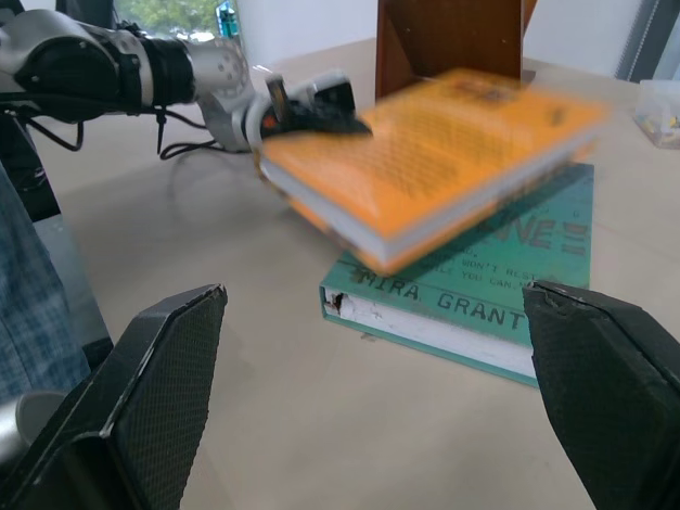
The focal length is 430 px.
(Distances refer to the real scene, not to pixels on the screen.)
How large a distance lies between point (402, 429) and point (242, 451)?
0.09 metres

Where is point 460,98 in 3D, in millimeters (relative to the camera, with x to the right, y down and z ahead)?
(112, -147, 400)

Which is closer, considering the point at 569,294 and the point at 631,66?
the point at 569,294

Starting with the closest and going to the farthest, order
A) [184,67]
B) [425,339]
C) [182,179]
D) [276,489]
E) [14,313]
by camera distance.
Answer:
1. [276,489]
2. [425,339]
3. [184,67]
4. [182,179]
5. [14,313]

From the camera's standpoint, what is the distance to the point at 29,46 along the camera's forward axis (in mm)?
285

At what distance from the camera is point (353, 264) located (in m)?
0.29

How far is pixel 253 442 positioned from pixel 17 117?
296 millimetres

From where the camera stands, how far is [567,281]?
0.895 ft

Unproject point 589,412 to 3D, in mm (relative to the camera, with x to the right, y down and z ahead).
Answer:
(43, 27, 74)

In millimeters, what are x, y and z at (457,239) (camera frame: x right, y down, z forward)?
(85, -11, 311)

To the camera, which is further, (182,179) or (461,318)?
(182,179)

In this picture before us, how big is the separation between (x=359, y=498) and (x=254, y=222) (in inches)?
9.90

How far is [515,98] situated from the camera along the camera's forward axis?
1.276 feet

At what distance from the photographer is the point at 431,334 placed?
264 millimetres

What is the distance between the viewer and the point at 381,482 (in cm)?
21.5

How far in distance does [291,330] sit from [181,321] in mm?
222

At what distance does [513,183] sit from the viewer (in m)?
0.30

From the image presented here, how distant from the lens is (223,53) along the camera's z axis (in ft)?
1.28

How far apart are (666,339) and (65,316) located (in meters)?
0.93

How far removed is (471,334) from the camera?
0.820ft

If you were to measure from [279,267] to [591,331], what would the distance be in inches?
11.27

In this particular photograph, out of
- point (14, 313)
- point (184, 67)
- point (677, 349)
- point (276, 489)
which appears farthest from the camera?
point (14, 313)

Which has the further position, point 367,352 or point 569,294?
point 367,352
